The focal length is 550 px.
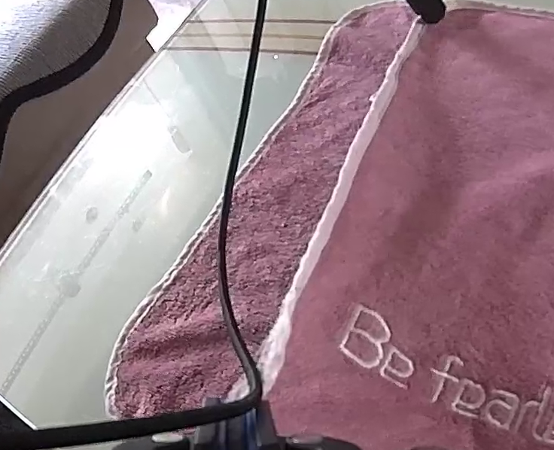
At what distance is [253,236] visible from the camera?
0.896 ft

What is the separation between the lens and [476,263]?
22.4 centimetres

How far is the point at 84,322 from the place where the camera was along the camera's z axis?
11.53 inches

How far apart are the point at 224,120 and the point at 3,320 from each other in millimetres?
189

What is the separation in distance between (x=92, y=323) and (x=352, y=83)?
0.648 ft

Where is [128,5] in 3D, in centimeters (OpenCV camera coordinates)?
(-24.1, -37.3, 87.4)

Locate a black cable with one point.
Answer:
(238, 134)

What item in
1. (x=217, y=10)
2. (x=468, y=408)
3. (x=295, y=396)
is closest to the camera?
(x=468, y=408)

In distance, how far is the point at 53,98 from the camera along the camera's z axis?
0.789m

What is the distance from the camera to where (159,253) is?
30.3 cm

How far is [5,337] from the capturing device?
31.0 centimetres

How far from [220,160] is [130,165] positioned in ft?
0.230

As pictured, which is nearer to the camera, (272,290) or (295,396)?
(295,396)

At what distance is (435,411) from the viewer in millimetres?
194

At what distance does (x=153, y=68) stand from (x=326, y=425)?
1.053 ft

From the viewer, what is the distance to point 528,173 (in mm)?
240

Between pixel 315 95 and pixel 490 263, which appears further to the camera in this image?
pixel 315 95

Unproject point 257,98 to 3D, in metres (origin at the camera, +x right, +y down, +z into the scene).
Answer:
(-0.011, -0.081, 0.354)
